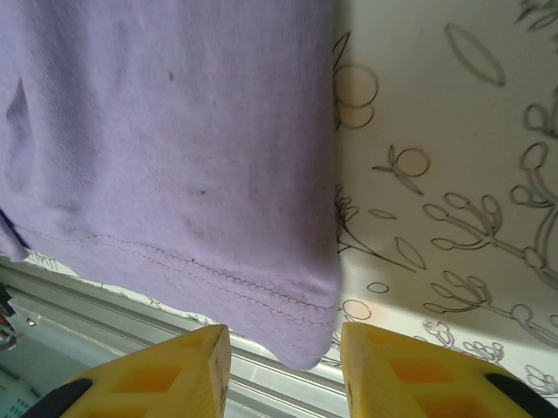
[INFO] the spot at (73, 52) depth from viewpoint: 9.5 cm
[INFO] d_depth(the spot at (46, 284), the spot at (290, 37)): 17.4 cm
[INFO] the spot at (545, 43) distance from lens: 5.3 cm
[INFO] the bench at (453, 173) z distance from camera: 7.0 cm
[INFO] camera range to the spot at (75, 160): 12.0 cm
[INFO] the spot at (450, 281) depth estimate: 8.6 cm
